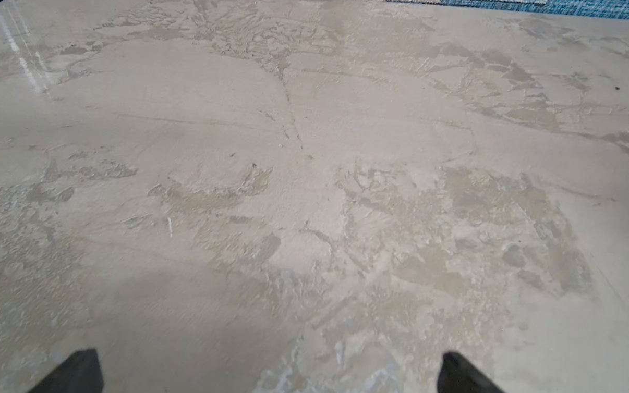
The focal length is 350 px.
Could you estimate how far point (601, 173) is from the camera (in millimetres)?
274

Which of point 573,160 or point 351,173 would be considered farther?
point 573,160

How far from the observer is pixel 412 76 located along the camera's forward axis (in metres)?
0.305

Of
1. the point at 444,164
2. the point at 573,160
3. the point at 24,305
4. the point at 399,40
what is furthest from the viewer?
the point at 399,40

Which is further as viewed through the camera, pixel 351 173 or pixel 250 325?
pixel 351 173

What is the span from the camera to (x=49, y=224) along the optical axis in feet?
0.565

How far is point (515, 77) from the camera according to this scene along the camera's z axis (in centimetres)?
33.0

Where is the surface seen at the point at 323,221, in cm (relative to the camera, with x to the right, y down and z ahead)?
(0.3, 1.3, 20.8)

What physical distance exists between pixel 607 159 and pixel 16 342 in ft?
1.244

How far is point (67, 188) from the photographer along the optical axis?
0.608ft

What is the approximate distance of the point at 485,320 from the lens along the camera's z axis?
0.636 feet

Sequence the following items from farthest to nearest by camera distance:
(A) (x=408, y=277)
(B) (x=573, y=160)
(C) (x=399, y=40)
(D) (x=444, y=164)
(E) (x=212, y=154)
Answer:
(C) (x=399, y=40), (B) (x=573, y=160), (D) (x=444, y=164), (E) (x=212, y=154), (A) (x=408, y=277)

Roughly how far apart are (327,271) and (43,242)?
15.0cm

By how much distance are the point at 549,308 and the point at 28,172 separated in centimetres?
29.8

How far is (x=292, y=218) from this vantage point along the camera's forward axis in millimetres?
205

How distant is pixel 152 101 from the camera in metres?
0.235

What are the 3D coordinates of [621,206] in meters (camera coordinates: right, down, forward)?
(0.197, 0.004, 0.258)

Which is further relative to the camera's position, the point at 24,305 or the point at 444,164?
the point at 444,164

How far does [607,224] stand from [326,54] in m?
0.223

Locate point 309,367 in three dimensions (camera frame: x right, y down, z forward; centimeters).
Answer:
(-0.4, 7.1, 16.4)

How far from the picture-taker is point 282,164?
0.740 feet

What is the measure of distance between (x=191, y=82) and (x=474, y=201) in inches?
8.37

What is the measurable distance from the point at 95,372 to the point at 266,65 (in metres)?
0.242
